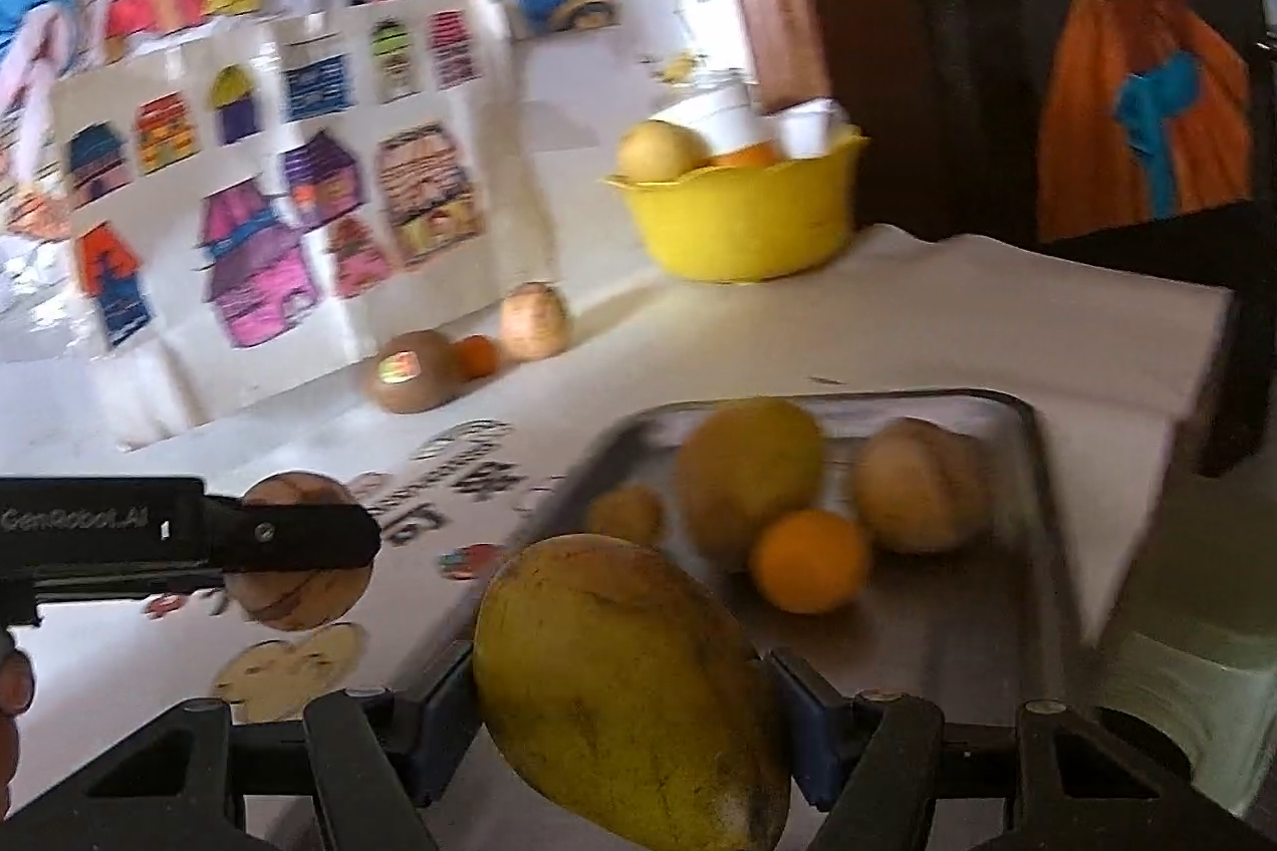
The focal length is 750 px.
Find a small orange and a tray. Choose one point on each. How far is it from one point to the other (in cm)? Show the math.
Small orange: at (808, 561), depth ≈ 21.9 cm
Tray: at (976, 629), depth ≈ 20.2 cm
Offset across the image ≈ 5.3 cm
Depth offset = 21.9 - 20.2 = 1.7 cm
Total distance = √(offset across the image² + depth offset²) = √(5.3² + 1.7²) = 5.6 cm
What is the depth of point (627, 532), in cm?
27.2
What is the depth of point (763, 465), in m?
0.241
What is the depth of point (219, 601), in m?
0.327
